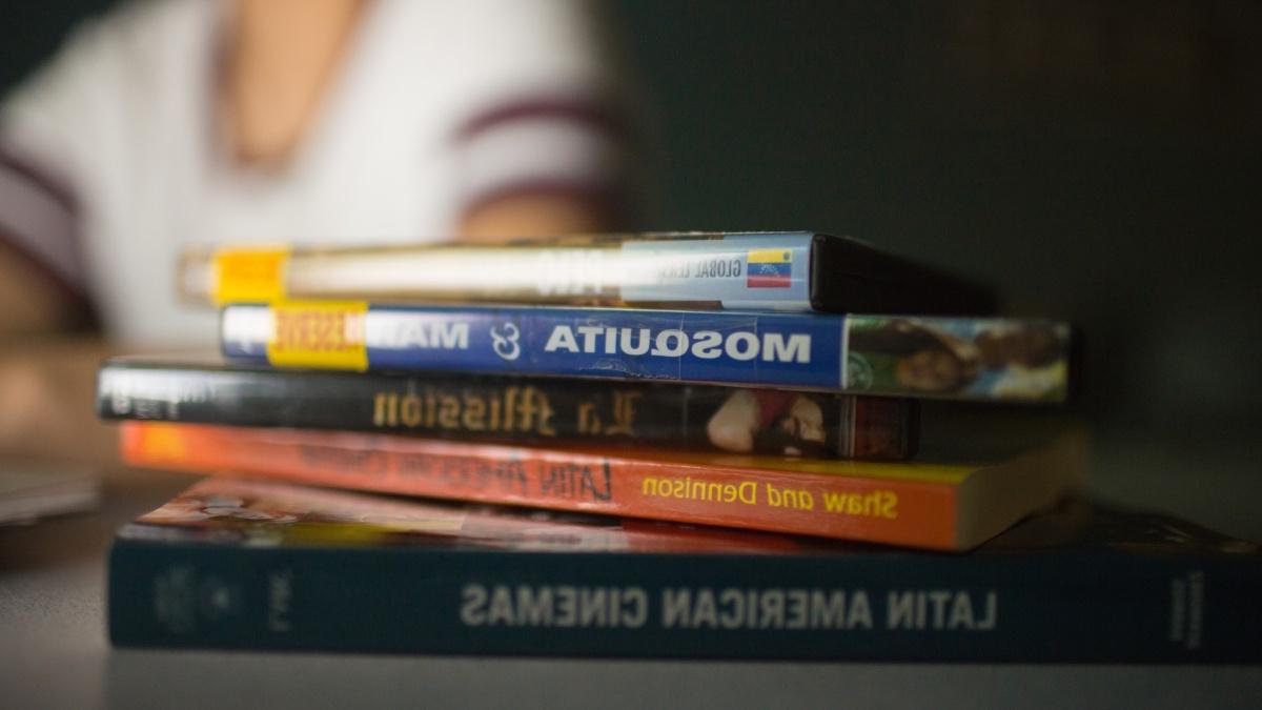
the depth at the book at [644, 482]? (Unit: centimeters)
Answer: 27.9 cm.
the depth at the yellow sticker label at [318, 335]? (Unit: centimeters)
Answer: 30.0 cm.
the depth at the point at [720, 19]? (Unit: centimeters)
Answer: 40.1 cm.
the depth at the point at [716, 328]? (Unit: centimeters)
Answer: 27.1 cm.
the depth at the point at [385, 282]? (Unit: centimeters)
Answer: 31.3 cm.
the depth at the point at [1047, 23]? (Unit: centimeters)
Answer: 39.1 cm.
